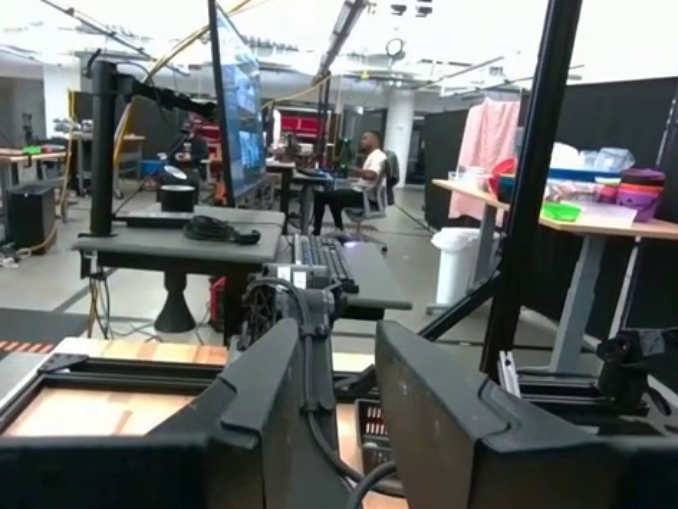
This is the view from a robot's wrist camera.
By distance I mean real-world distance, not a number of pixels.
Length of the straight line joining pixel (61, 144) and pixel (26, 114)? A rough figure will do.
approx. 45 cm

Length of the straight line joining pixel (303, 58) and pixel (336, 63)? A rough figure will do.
approx. 38 cm

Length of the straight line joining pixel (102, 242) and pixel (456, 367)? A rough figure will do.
approx. 109 cm

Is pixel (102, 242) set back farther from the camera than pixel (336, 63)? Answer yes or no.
no

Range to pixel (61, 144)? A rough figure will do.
approx. 494 cm

